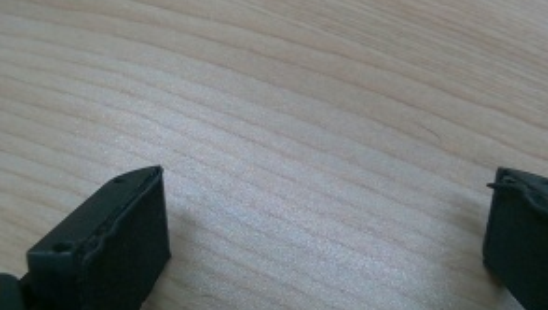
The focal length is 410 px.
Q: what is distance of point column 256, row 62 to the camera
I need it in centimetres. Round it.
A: 12 cm.
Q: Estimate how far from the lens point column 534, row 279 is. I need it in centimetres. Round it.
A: 7 cm.
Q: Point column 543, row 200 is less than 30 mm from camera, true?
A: No.
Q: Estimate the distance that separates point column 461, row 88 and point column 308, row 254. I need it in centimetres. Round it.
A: 7 cm.
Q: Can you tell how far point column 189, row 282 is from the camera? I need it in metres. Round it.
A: 0.10 m.
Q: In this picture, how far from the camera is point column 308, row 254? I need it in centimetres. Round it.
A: 10 cm.
